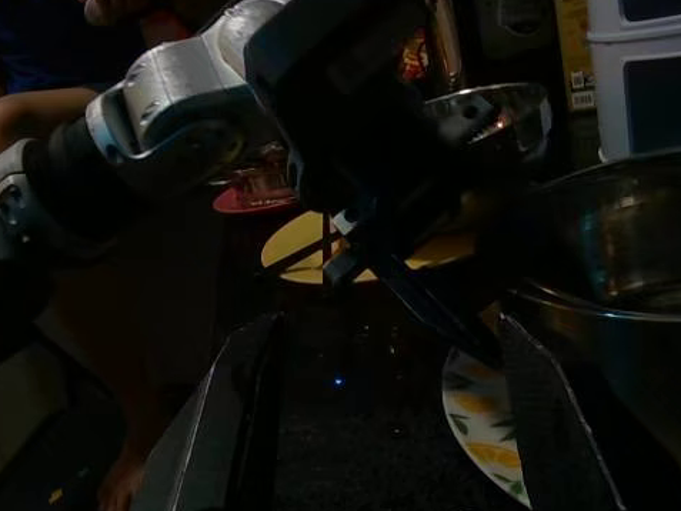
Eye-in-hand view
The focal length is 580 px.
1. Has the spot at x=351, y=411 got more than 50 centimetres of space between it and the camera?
No.
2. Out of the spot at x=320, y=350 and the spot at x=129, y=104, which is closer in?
The spot at x=129, y=104.
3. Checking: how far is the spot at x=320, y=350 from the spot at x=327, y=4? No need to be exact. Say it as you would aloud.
Nineteen centimetres.
